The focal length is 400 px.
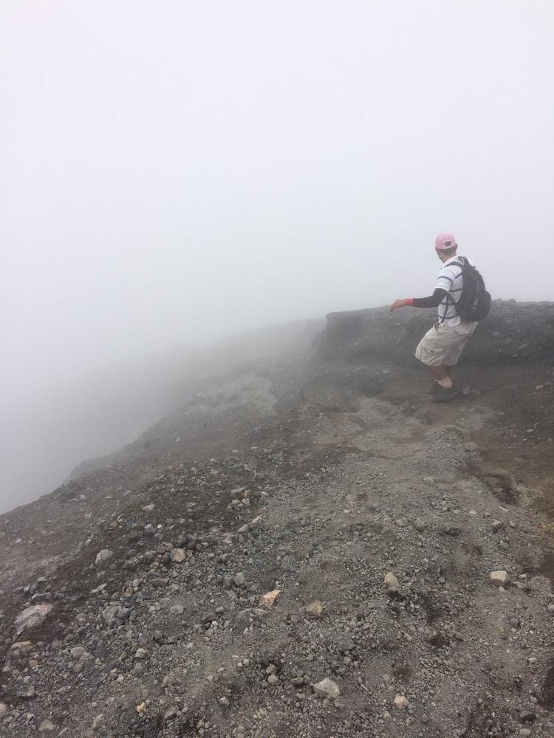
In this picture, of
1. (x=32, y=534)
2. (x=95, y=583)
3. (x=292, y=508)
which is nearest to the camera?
(x=95, y=583)

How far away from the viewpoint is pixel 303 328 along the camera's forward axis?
88.6 feet

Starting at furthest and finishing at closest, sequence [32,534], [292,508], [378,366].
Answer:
1. [378,366]
2. [32,534]
3. [292,508]

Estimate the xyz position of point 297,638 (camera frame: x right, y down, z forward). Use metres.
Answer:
(0.21, 2.77, 4.11)

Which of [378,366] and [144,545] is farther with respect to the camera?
[378,366]

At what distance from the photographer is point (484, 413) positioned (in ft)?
26.5

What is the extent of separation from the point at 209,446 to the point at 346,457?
403 cm

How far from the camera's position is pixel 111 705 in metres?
3.72

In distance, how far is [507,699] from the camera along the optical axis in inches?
131

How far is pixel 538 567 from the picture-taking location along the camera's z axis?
4.50 metres

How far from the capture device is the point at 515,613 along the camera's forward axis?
4043 millimetres

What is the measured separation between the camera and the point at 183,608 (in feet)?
15.2

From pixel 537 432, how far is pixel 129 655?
696cm

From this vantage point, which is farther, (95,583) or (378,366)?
(378,366)

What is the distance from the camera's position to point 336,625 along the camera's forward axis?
421 centimetres

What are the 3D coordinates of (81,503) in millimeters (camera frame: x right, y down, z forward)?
(-4318, 2979, 8836)

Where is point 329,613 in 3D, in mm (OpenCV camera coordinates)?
(575, 2668, 4355)

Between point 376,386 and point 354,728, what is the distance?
27.0ft

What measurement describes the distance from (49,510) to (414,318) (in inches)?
428

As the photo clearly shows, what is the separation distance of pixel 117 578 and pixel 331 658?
292cm

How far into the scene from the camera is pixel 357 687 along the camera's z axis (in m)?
3.61

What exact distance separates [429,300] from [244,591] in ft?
20.3
